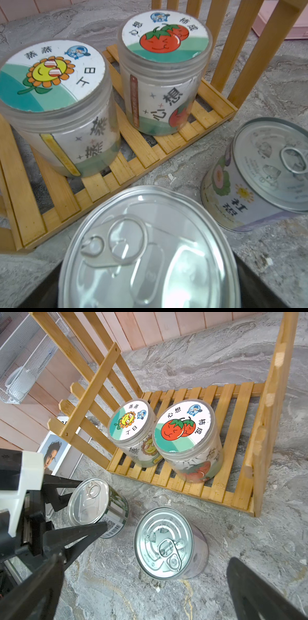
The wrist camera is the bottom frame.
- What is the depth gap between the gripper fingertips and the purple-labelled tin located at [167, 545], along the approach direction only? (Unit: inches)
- Approximately 3.2 inches.
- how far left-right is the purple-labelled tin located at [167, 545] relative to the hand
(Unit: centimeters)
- 2.5 centimeters to the right.
